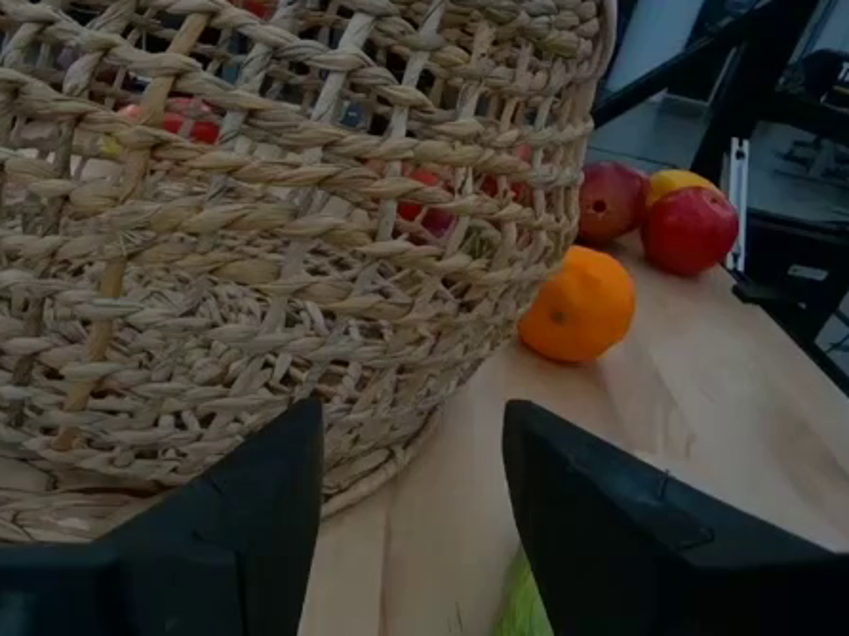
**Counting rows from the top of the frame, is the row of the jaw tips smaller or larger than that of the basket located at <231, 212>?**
larger

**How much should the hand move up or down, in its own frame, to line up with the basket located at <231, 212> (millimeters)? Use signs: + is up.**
27

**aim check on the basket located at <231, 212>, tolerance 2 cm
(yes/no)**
no

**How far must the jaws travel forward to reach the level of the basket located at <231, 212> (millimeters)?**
76

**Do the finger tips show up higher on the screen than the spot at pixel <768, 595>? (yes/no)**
yes

